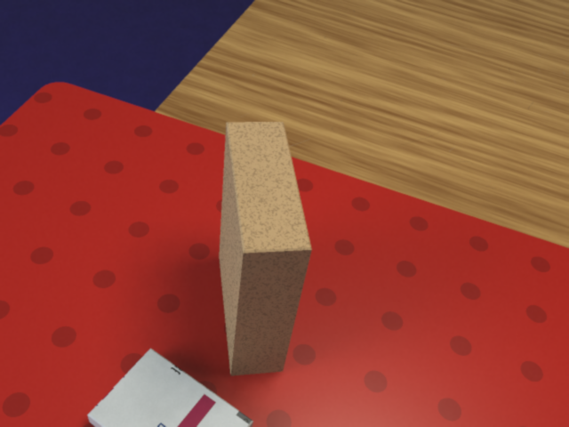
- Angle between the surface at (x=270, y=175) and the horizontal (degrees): 0
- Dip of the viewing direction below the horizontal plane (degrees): 48
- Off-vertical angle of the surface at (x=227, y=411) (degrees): 89
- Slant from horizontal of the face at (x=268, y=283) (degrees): 90
